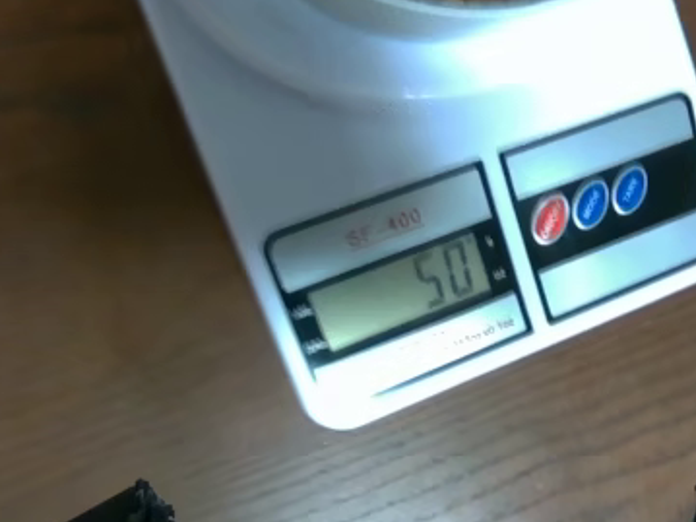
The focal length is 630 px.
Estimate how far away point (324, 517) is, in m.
0.200
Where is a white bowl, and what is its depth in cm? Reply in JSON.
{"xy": [382, 8], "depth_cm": 12.7}
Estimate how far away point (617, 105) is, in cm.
19.6
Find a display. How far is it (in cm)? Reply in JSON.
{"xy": [435, 278], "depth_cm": 18.7}
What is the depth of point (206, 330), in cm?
19.0
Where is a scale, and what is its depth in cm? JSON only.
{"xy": [464, 179], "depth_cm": 18.5}
